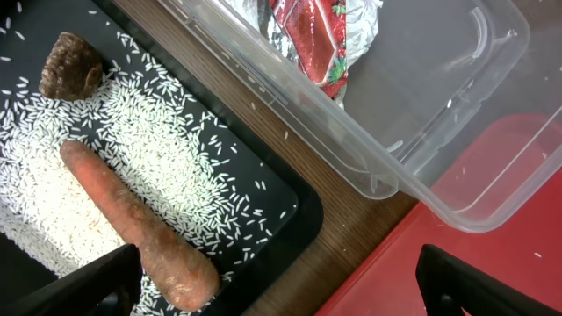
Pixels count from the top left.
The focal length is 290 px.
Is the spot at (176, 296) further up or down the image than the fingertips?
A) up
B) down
B
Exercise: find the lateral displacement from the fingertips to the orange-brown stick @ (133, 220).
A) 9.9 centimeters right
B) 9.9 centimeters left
B
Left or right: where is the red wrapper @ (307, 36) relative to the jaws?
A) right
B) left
A
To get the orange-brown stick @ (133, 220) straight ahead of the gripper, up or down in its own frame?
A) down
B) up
A
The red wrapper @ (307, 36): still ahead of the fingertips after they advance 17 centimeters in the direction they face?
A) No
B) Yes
A
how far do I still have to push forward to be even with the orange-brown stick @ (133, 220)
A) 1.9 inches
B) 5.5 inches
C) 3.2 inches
C
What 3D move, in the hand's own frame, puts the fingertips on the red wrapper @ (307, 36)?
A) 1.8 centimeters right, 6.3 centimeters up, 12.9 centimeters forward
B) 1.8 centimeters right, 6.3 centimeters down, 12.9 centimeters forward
A
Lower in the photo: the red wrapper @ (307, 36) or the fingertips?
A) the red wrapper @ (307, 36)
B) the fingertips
B
